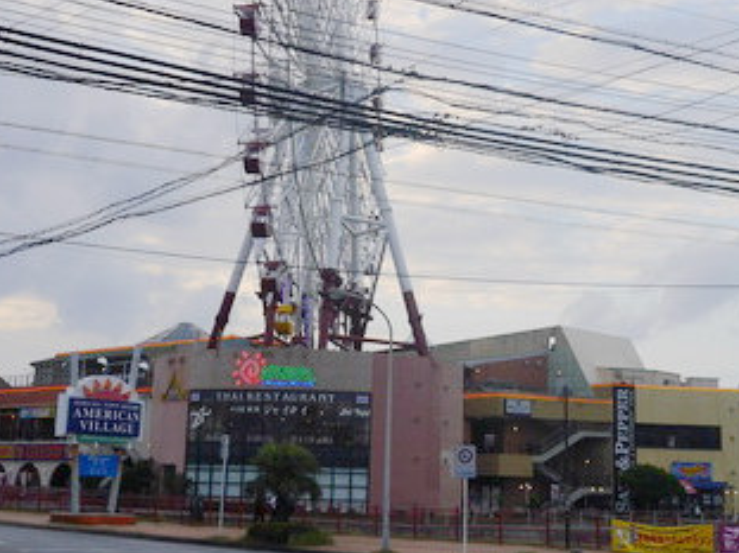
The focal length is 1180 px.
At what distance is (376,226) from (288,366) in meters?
10.9

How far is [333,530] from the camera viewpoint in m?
49.8

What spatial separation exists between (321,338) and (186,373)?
10.2 meters

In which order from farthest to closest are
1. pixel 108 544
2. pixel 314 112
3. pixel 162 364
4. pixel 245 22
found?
1. pixel 162 364
2. pixel 245 22
3. pixel 108 544
4. pixel 314 112

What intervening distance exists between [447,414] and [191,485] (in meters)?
14.4

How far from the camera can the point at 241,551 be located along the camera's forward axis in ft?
132

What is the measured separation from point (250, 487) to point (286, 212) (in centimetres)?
2389

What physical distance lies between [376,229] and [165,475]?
1852cm

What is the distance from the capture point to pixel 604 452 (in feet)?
257

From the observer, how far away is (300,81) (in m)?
62.9

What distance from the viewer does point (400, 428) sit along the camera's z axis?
2523 inches

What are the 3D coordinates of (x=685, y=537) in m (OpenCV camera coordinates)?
(10.02, 8.25, 37.85)

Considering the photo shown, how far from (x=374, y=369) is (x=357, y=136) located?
14.0 m

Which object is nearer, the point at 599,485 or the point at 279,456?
the point at 279,456

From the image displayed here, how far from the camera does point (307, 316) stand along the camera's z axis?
71543mm

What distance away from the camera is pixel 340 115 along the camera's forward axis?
1833 cm

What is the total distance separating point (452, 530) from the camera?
154ft

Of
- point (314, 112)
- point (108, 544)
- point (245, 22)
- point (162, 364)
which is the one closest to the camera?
point (314, 112)

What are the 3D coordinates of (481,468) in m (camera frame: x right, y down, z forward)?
(6.99, 11.97, 74.56)

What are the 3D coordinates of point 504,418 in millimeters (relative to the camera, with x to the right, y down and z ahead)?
(8549, 8946, 75015)

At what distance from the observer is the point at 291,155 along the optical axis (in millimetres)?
67966

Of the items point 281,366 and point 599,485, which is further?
point 599,485
